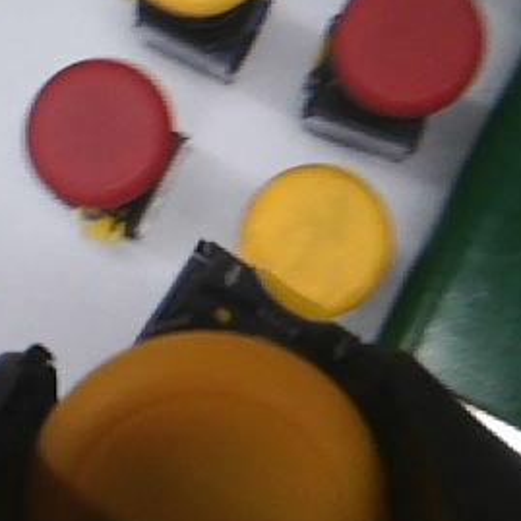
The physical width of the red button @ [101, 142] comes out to 1.4 inches.
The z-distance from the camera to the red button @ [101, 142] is 9.4 inches.
